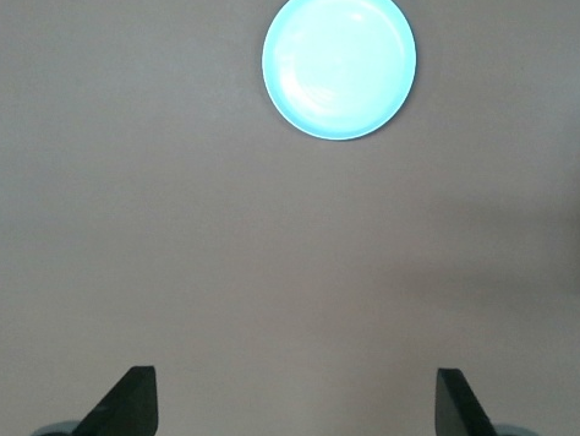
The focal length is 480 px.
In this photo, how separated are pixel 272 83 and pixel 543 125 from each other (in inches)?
13.25

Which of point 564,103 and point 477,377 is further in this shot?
point 477,377

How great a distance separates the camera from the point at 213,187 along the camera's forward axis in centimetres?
64.1

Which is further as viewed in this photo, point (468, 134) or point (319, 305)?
point (319, 305)

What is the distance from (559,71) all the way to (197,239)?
0.505 metres

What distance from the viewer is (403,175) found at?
59.4 cm

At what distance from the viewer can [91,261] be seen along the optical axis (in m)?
0.691

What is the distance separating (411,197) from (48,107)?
50.2 centimetres

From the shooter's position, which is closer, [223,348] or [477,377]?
[477,377]

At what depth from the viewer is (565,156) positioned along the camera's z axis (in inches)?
21.85

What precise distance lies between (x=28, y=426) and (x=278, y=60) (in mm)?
667

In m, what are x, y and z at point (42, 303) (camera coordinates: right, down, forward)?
(-0.360, 0.124, 0.716)

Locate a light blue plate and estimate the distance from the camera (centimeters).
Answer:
(339, 60), 57.7 centimeters

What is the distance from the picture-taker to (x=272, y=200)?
24.79 inches

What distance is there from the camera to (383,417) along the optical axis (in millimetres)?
654

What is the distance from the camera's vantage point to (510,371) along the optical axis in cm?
61.2

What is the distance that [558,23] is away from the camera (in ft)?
1.747

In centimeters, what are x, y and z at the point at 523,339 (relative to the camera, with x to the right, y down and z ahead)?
(30.7, 16.1, 60.2)
